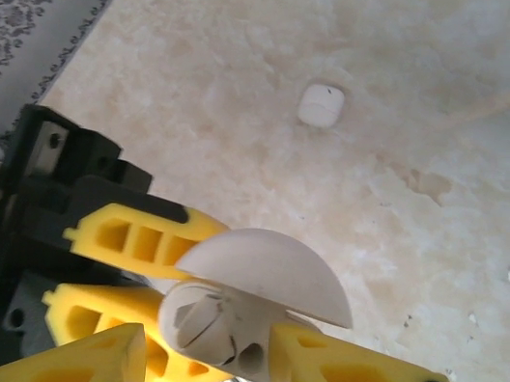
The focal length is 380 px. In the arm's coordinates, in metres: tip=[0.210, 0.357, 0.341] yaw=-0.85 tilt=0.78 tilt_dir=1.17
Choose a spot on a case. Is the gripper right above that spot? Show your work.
Case: pixel (236, 337)
Going straight down, the gripper lands at: (219, 337)
Error right in the image ~ 0.004 m
Error up in the image ~ 0.000 m
Image right, in the arm's axes = (cos(yaw), sin(yaw)) = (cos(-0.85), sin(-0.85)) = (0.660, -0.751)
Image up, in the arm's axes = (-sin(yaw), cos(yaw)) = (0.751, 0.660)
Move = error right * image right + error up * image up = 0.004 * (0.660, -0.751) + 0.000 * (0.751, 0.660) = (0.003, -0.003) m
Goal = tip + move = (0.210, 0.357) + (0.003, -0.003) = (0.213, 0.354) m
Length of the move = sqrt(0.003**2 + (-0.003)**2) = 0.004 m
Lined up (within 0.02 m)? 0.004 < 0.02, so yes
